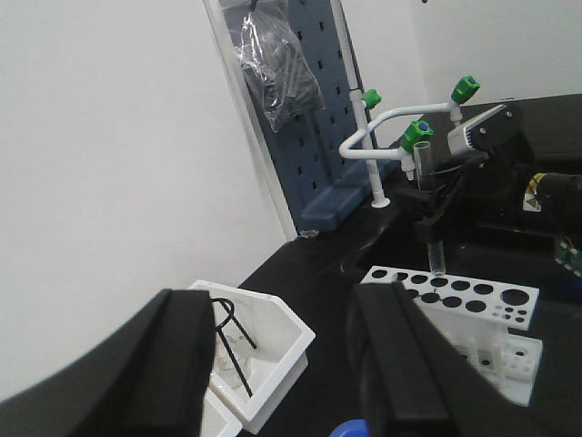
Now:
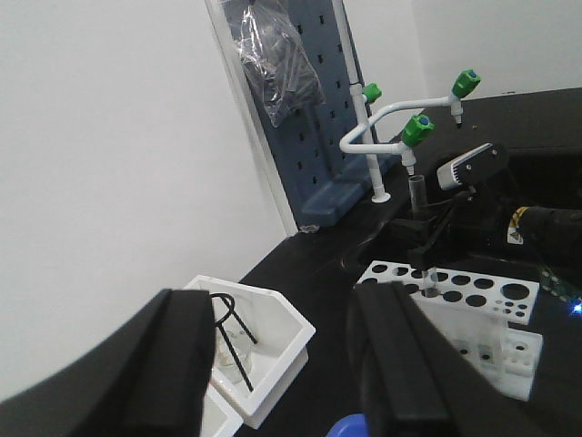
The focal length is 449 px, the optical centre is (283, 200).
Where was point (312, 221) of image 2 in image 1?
[311, 226]
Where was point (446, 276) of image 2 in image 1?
[445, 281]
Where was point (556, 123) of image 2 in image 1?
[555, 129]
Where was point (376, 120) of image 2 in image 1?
[375, 126]
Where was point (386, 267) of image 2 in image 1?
[385, 272]
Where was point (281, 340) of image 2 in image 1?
[281, 345]
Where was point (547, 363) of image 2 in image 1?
[547, 369]
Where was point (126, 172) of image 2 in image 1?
[127, 177]
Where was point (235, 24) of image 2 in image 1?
[236, 30]
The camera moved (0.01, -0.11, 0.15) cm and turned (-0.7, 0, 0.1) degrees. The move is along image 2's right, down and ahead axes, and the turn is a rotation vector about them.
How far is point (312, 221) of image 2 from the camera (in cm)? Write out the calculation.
Same point in image 1: (311, 226)
Lens distortion: small
Corrected for the turn = (311, 226) rotated by (0.7, 0, -0.1) degrees = (311, 220)
Disparity in x = 311 - 312 = -1 px, too small to triangulate
Depth by eye ≈ 103.1 cm
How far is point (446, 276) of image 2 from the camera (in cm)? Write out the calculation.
Same point in image 1: (445, 281)
Lens distortion: small
Corrected for the turn = (445, 281) rotated by (0.7, 0, -0.1) degrees = (445, 275)
Disparity in x = 445 - 446 = -1 px, too small to triangulate
Depth by eye ≈ 61.5 cm
